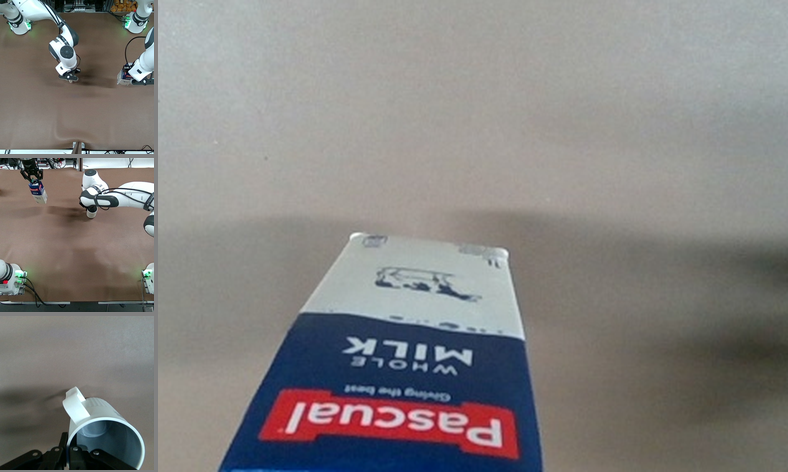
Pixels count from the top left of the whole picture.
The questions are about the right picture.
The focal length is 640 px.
I want to know how far the carton at (394,410) is from the camera.

about 0.144 m

how far away is point (755,3) from the camera in this shot

about 0.410 m

Less than 0.2 m from the camera: is that where point (252,132) is? True or false?

false

How far apart are point (418,198) and the carton at (394,410) in real space, point to point?

about 0.295 m

Give me the direct distance from point (635,329) to point (229,43).

about 0.329 m

Checking: how far is point (181,131) from my camera right now?

about 0.414 m

What's the camera depth reading for point (229,43)?

about 0.403 m

